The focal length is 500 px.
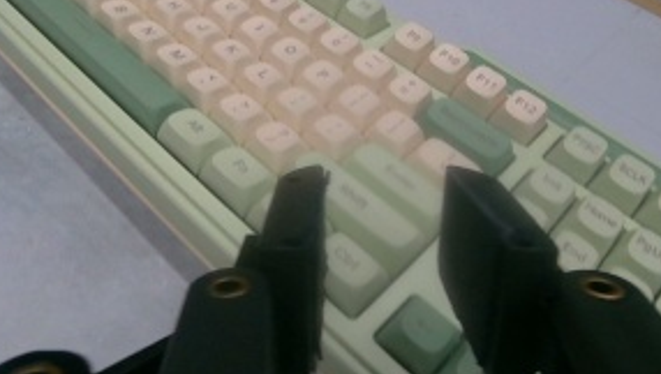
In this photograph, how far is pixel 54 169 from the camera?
0.186 meters

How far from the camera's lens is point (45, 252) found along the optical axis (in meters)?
0.165

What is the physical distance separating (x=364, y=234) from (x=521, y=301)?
8.2cm

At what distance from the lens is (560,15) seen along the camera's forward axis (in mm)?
342

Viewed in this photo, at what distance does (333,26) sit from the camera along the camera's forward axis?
229mm

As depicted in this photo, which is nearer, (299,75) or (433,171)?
(433,171)

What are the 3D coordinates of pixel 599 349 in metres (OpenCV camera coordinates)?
(0.033, 0.020, 0.059)

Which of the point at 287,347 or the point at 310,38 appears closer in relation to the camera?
the point at 287,347

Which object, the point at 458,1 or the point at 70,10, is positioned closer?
the point at 70,10

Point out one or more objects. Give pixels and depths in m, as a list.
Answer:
- keys (359, 257): 0.148 m

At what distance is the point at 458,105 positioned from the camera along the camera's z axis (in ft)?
0.636

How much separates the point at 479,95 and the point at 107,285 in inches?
5.98

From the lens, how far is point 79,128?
0.192 m

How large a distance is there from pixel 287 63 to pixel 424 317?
11.5 centimetres

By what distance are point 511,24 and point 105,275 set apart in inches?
11.04

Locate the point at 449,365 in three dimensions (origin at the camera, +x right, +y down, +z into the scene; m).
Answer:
(0.032, 0.048, 0.132)

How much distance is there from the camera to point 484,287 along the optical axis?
0.081 metres

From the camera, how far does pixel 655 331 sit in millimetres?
62
